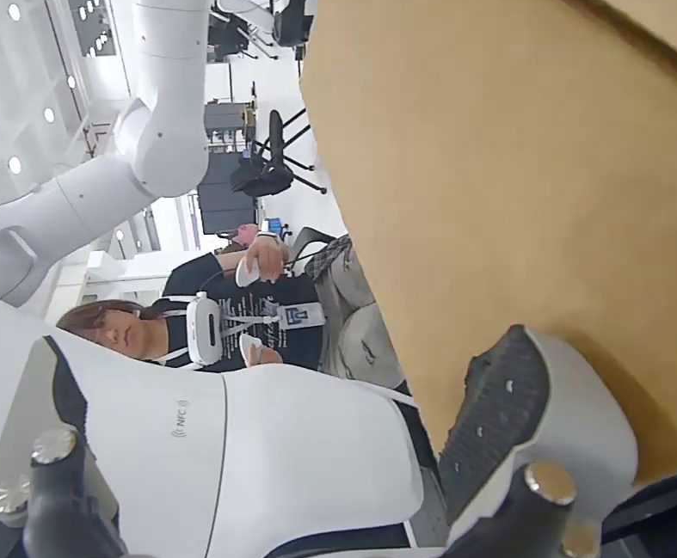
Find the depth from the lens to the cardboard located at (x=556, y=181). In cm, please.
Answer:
10.5cm
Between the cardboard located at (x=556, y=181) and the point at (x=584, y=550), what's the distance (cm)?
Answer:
7.8cm
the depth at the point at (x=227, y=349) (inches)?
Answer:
39.9in
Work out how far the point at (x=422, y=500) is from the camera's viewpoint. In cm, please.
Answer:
36.6cm
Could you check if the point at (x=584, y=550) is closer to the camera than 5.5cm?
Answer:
No
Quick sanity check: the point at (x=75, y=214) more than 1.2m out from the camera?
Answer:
No
